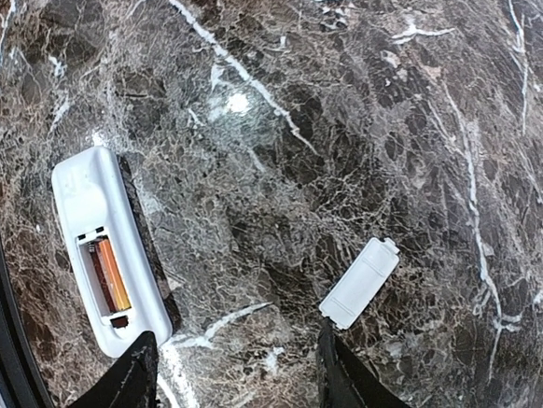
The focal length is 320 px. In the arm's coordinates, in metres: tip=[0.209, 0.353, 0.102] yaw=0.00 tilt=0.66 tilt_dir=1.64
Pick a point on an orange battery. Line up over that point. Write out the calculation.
Orange battery: pixel (115, 282)
Going straight down, the gripper lands at: (245, 303)
Error right in the image ≈ -0.076 m
Error up in the image ≈ 0.011 m
Image right, in the arm's axes = (cos(yaw), sin(yaw)) = (cos(0.00), sin(0.00)) = (1.000, 0.000)
Image up, in the arm's axes = (-sin(yaw), cos(yaw)) = (0.000, 1.000)
Move = error right · image right + error up · image up = -0.076 · (1.000, 0.000) + 0.011 · (0.000, 1.000) = (-0.076, 0.011) m
Target = tip + move = (0.209, 0.353) + (-0.076, 0.011) = (0.133, 0.364) m
Length of the move = √((-0.076)² + 0.011²) = 0.077 m
Lined up before moving (within 0.02 m)? 0.077 ≥ 0.02, so no
